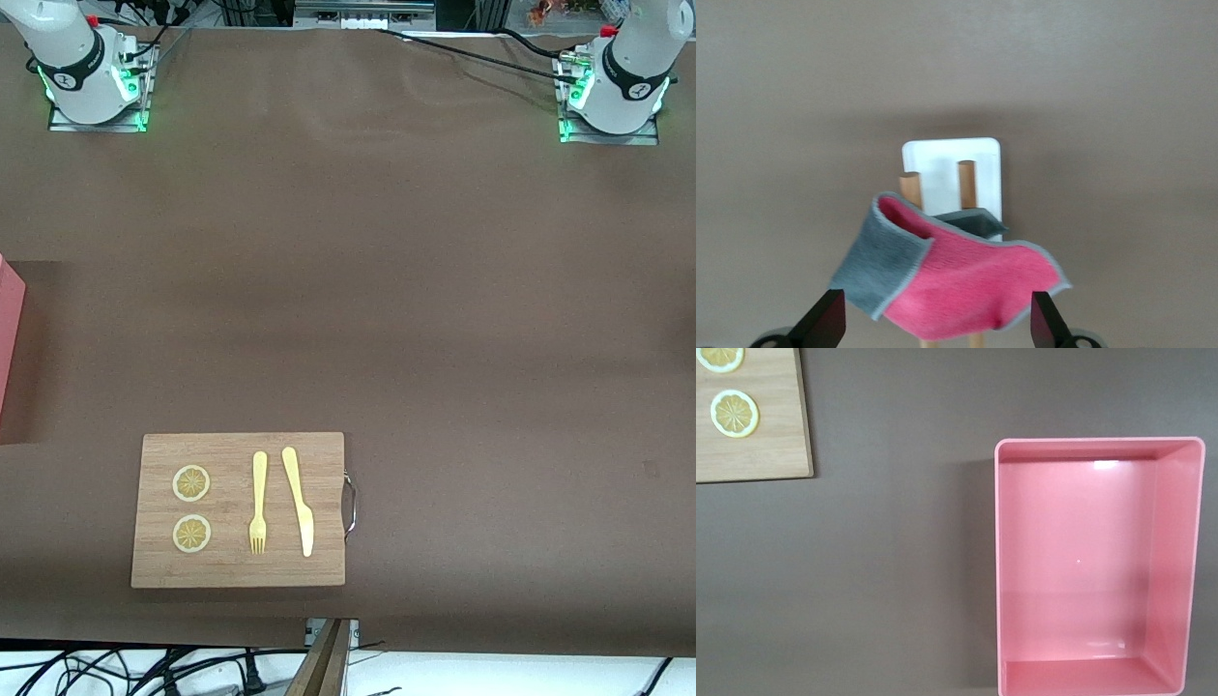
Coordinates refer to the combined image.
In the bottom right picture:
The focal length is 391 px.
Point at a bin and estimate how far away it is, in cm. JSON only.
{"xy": [1097, 442], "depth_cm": 44.9}
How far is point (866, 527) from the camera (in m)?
0.55
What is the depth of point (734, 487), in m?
0.53
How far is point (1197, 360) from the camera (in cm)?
51.6
